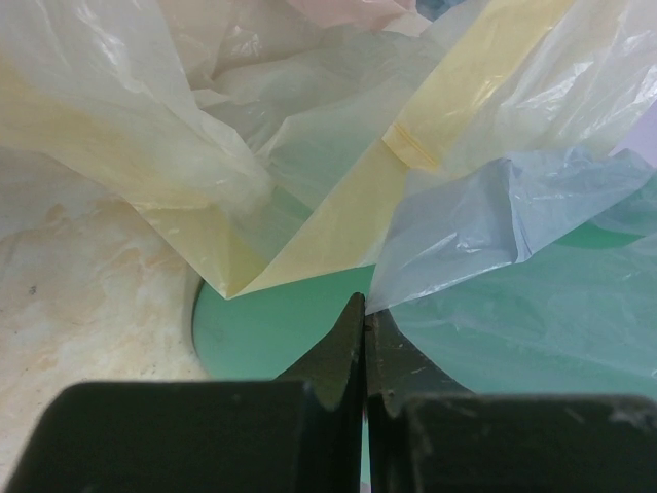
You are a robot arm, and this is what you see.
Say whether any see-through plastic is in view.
Yes, there is.
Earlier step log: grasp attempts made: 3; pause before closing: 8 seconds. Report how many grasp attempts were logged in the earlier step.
The earlier step logged 3 grasp attempts.
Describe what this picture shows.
A dark two-fingered gripper reaches up to thin bluish plastic, with a whitish yellow-edged plastic bag over a green surface and a cream marbled surface at the left.
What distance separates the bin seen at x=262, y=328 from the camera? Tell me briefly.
The depth of the bin seen at x=262, y=328 is 8.3 in.
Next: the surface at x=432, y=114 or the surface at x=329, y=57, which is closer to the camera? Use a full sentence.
Of the surface at x=432, y=114 and the surface at x=329, y=57, the lower depth value goes to the surface at x=432, y=114.
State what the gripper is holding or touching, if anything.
The gripper's tips are at the lower corner of a thin bluish plastic film and appear to be pinching it.
